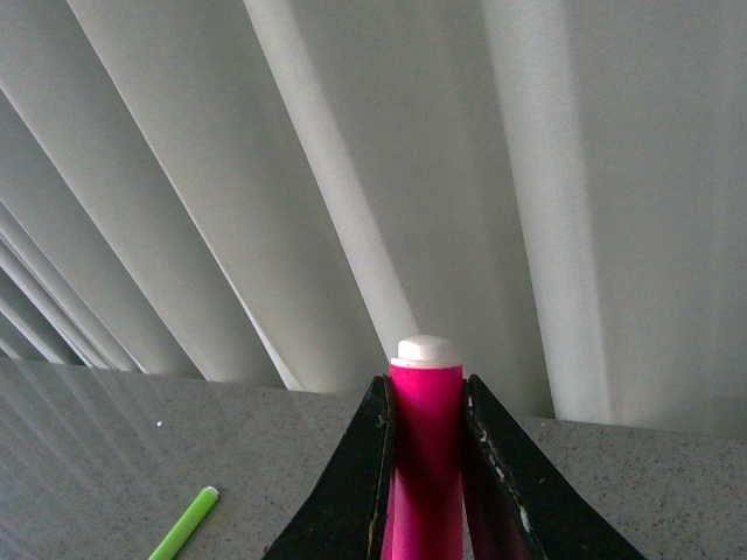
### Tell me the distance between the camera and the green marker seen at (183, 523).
About 40.6 centimetres

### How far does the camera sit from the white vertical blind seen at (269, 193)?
About 40.1 centimetres

